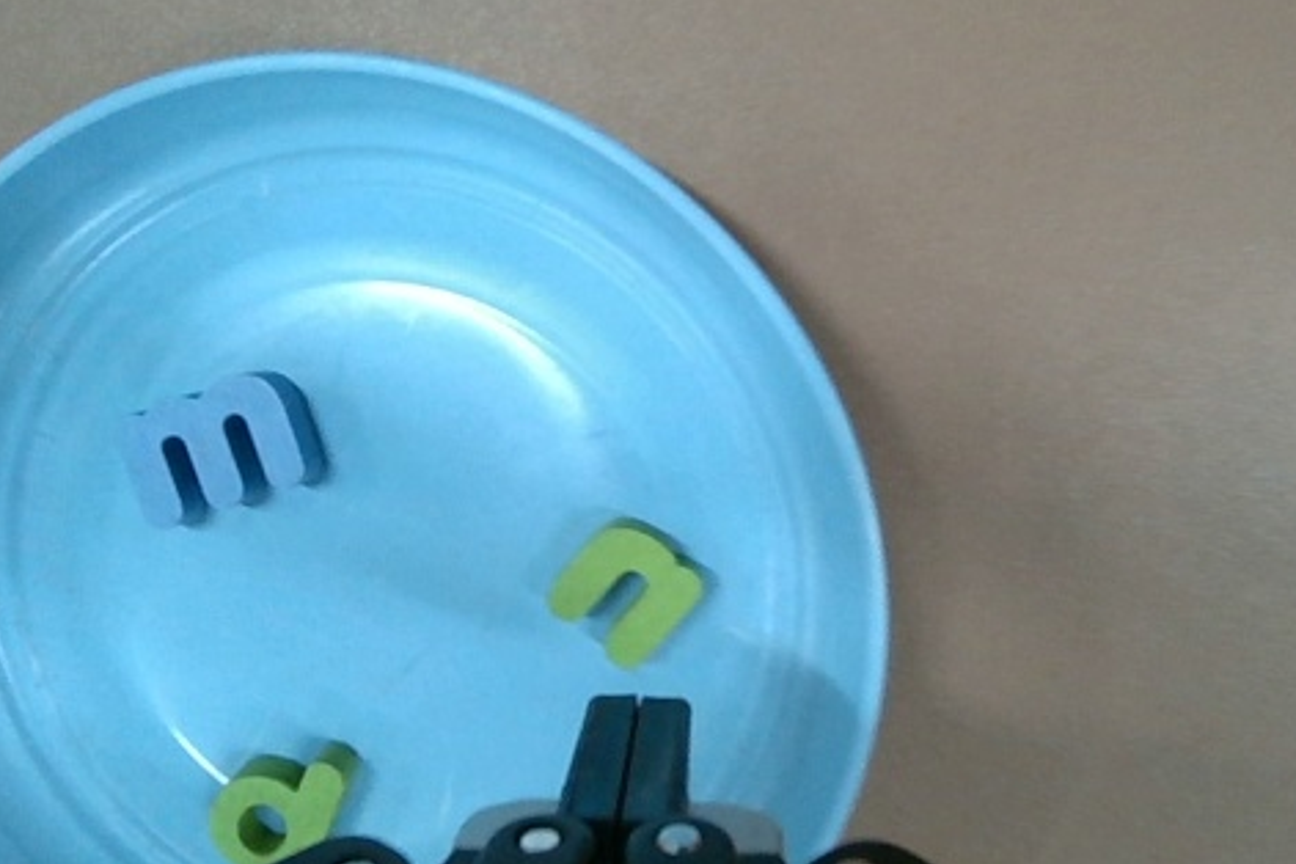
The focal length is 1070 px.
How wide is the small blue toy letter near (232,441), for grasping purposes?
It's about 2.2 centimetres across.

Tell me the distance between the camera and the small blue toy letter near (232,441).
It's roughly 20.3 centimetres from the lens.

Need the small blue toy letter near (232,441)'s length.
Somewhere around 3.7 centimetres.

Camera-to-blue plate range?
20.2 centimetres or so.

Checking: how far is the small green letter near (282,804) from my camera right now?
21.2 centimetres from the camera.

